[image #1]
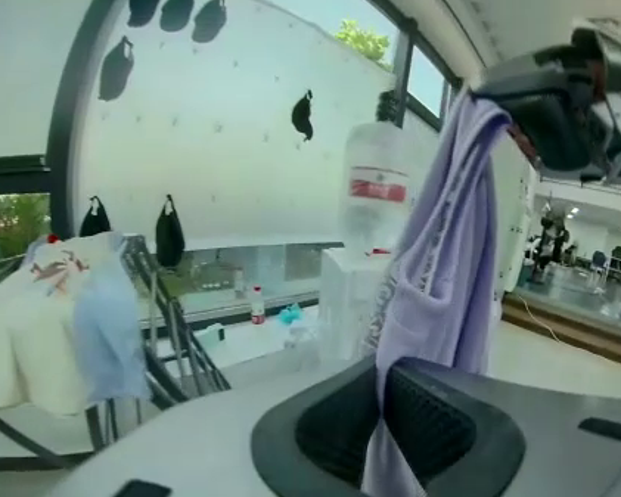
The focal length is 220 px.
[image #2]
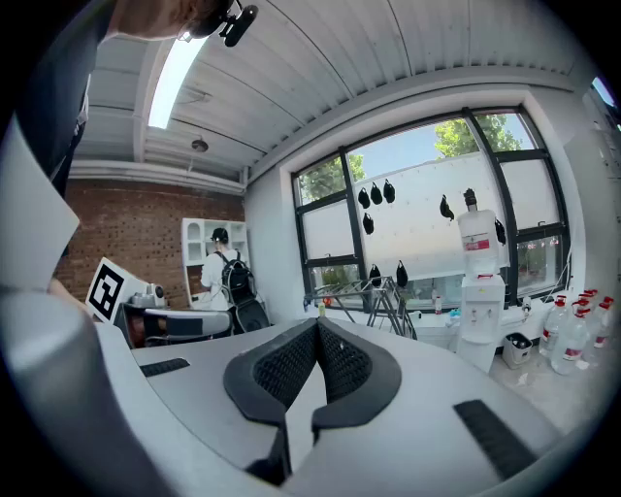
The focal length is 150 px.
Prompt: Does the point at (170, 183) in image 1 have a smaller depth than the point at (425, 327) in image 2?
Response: Yes

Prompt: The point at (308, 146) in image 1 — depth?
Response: 1.173 m

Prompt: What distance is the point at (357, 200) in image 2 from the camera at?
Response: 1.738 m

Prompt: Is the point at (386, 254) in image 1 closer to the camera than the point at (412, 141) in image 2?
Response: Yes

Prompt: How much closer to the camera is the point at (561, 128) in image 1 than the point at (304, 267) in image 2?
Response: 2.111 m

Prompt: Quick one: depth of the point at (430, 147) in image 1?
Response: 1.654 m

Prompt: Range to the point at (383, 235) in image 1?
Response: 0.707 m

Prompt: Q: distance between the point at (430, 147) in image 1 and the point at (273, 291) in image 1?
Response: 1.716 m

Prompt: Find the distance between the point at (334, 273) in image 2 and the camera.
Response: 1.999 m

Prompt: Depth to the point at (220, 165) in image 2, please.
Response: 2.047 m

